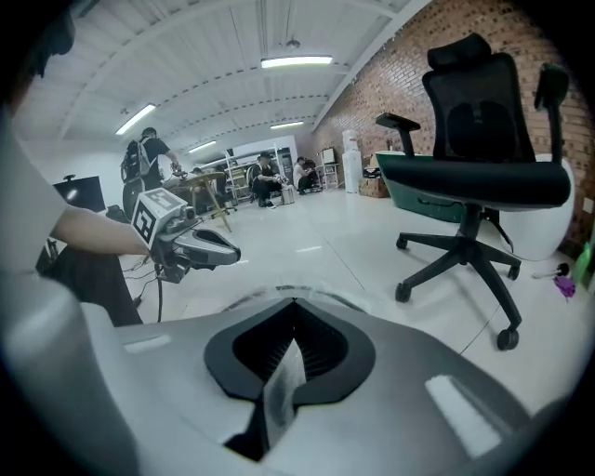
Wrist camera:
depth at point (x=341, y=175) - 12 ft
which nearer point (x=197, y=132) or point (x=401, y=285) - point (x=401, y=285)
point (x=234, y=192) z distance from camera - 17 ft
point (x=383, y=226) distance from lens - 3 ft
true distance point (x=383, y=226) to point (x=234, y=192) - 18 ft
